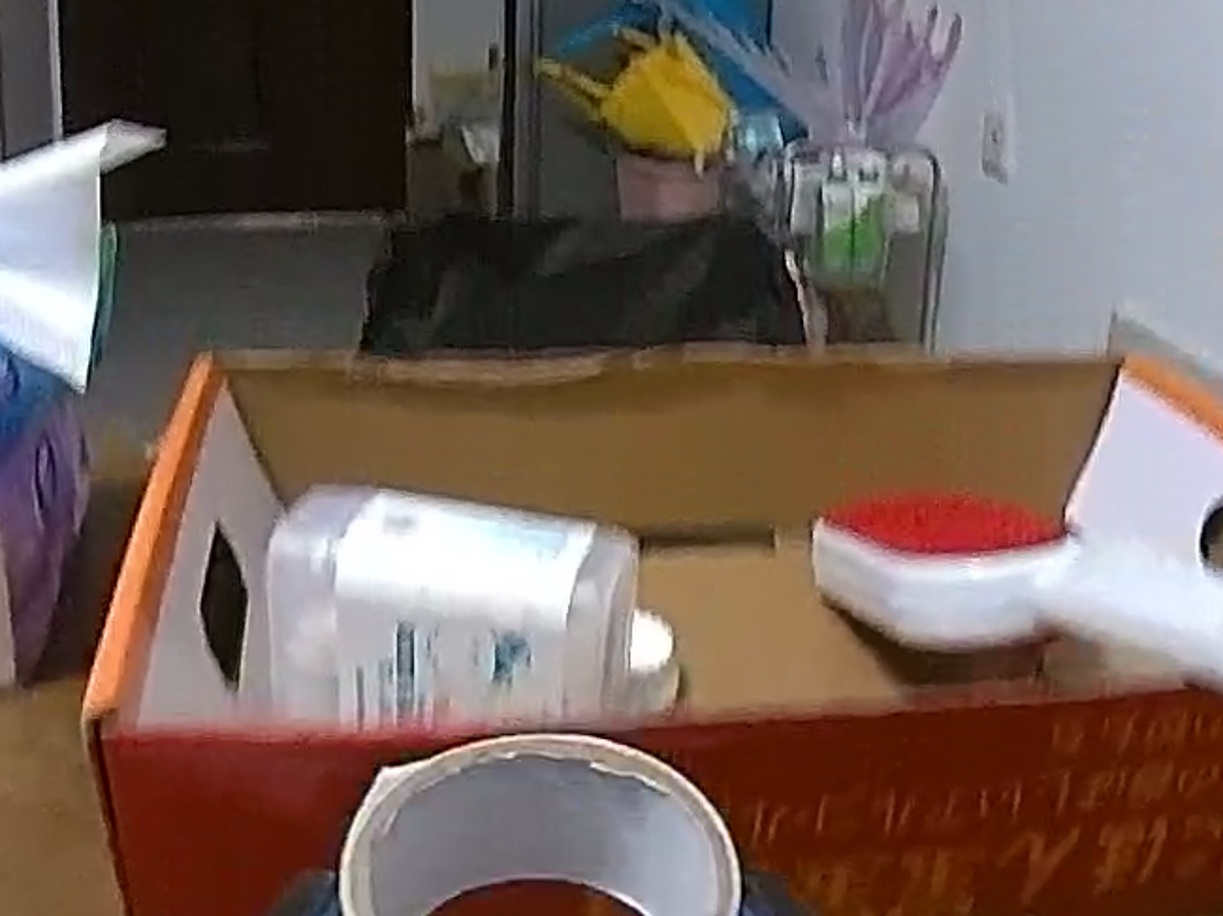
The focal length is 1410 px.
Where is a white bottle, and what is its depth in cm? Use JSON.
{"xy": [411, 606], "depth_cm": 31.8}
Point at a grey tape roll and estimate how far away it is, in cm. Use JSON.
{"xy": [608, 819], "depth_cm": 16.0}
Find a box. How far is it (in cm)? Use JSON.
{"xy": [1090, 794], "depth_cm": 26.9}
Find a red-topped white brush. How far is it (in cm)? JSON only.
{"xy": [943, 572], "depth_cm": 34.3}
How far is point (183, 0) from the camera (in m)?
4.208
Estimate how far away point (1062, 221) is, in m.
1.605
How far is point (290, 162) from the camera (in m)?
4.482
